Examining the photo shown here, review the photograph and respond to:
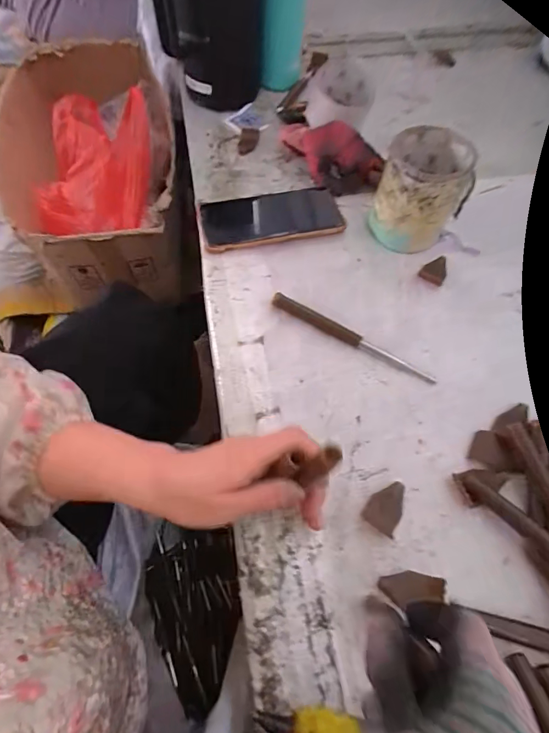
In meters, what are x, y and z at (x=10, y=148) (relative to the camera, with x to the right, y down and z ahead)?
(-0.541, -0.446, 0.807)

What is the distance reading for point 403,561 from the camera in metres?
0.294

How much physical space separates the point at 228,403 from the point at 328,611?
17.7 cm

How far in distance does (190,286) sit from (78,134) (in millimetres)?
316

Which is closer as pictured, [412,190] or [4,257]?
[412,190]

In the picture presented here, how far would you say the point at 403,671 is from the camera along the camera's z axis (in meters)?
0.169

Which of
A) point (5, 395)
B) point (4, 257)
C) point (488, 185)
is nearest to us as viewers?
point (5, 395)

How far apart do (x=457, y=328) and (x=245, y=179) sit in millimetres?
330

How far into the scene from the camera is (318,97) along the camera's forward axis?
55.3 centimetres

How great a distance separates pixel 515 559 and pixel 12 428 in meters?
0.382

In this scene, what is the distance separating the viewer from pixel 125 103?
0.779 m

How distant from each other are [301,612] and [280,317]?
254 millimetres

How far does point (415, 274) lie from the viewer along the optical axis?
0.428 metres

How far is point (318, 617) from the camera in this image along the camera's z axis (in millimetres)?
274

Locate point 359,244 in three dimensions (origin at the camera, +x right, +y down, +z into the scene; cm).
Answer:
(9.7, -13.8, 44.8)

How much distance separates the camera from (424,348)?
1.263ft

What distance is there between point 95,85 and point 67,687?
3.389 ft

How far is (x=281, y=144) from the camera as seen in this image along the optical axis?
1.715 feet

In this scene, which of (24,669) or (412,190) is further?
(412,190)

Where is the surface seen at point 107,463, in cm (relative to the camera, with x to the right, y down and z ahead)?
(-12.3, 7.1, 29.0)

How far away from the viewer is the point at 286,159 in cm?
52.7

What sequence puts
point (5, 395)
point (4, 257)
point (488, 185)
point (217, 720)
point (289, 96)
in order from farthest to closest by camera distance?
point (4, 257)
point (289, 96)
point (488, 185)
point (217, 720)
point (5, 395)
